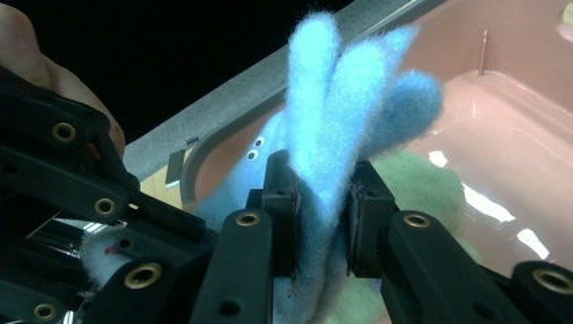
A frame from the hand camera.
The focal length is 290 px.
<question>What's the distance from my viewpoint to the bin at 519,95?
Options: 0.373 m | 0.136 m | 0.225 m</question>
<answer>0.225 m</answer>
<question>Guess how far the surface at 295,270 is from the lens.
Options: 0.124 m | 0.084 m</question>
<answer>0.084 m</answer>
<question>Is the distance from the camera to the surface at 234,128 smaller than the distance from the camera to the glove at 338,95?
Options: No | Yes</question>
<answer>No</answer>
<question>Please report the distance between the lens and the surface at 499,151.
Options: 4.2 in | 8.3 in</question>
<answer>8.3 in</answer>
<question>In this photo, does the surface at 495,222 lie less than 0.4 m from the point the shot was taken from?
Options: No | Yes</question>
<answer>Yes</answer>
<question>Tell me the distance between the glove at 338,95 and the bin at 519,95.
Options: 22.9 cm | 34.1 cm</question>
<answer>22.9 cm</answer>
